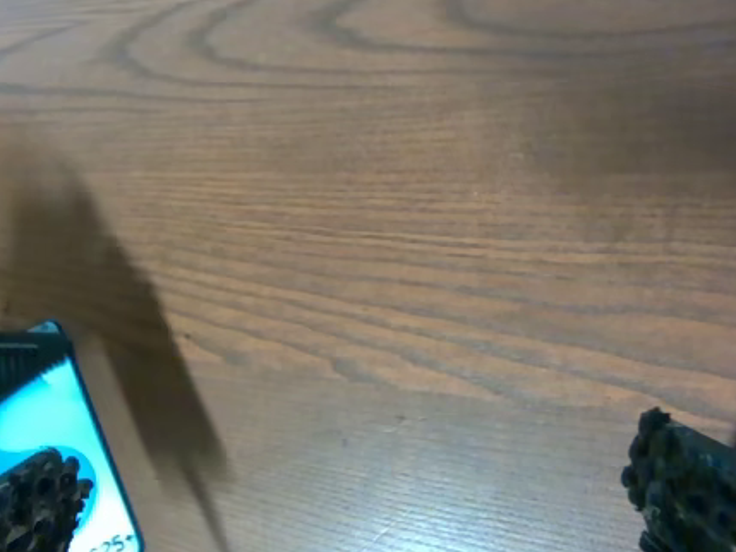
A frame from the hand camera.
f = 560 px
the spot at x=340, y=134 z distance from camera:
373 mm
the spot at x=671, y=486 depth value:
85 mm
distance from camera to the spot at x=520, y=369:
307 mm
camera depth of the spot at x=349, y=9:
390 mm
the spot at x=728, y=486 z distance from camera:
74 mm
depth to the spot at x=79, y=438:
317 mm
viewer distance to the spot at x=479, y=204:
332 mm
